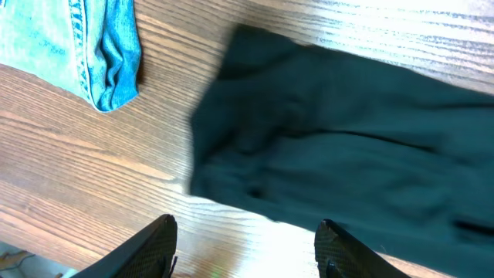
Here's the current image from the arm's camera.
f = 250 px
Operator: If the gripper moves 30cm in the direction it points, is it still short of the black cloth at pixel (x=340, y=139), or not?
1) No 2) Yes
Robot: 1
Operator: In this wrist-cam shot, is the black cloth right of the fingers?
1) No 2) Yes
Robot: 2
Operator: teleop check: sideways distance from claw to the denim at pixel (x=69, y=39)?
1) 15cm right 2) 15cm left
Robot: 2
Operator: Along the gripper's own up/down axis, how far is the denim at pixel (x=69, y=39) from the gripper's pointing line?
1) 6cm up 2) 6cm down
Robot: 1
Operator: How much distance separates the camera from the denim at pixel (x=69, y=39)?
1) 21cm 2) 13cm
Robot: 1
